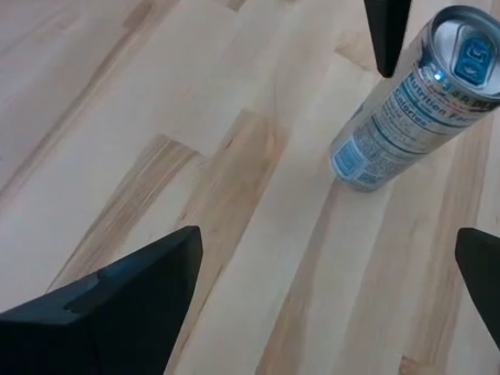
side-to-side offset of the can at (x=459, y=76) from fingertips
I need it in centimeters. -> right by 6.1 cm
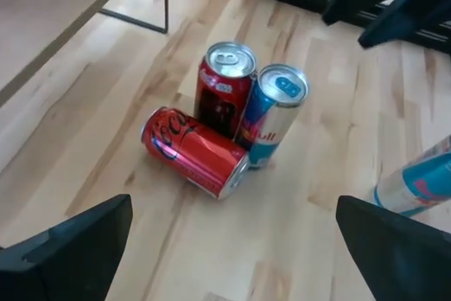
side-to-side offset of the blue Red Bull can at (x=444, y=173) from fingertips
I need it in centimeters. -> right by 21.6 cm
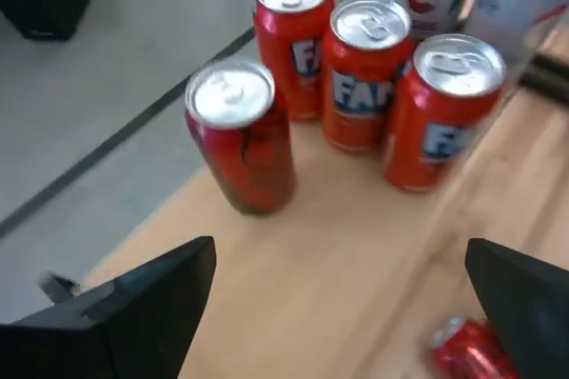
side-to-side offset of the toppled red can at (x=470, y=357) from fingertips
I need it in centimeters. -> right by 14.1 cm
